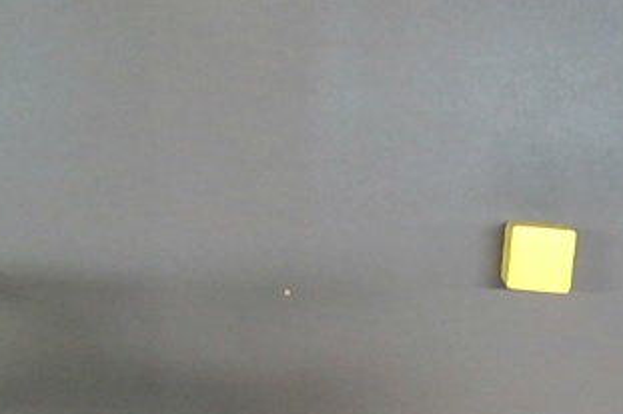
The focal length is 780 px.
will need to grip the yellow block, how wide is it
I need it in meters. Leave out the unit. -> 0.056
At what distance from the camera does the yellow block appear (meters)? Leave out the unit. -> 0.604
